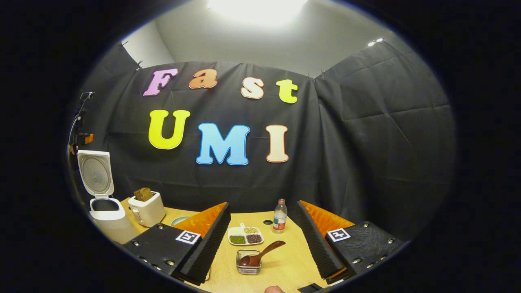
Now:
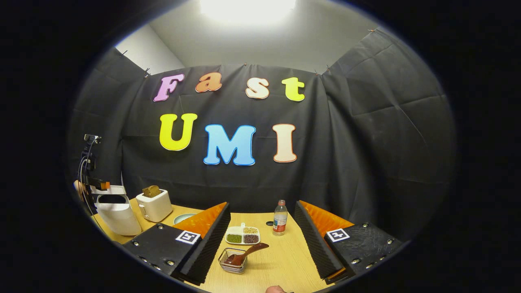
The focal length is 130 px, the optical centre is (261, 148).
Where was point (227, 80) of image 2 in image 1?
[223, 78]
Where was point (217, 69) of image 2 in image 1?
[212, 66]
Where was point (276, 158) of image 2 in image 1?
[268, 158]
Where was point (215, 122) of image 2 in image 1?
[208, 121]
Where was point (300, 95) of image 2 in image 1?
[293, 97]
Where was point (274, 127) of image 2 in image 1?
[267, 128]
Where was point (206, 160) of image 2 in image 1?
[198, 160]
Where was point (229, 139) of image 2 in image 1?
[223, 138]
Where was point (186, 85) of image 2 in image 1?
[179, 80]
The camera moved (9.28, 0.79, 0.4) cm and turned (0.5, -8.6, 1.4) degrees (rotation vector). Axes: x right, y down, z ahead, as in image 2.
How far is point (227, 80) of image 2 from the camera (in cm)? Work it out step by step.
In image 1: (223, 78)
Lens distortion: too large to triangulate
Depth by eye ≈ 97.2 cm
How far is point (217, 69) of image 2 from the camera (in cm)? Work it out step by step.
In image 1: (212, 66)
Lens distortion: too large to triangulate
Depth by eye ≈ 97.6 cm
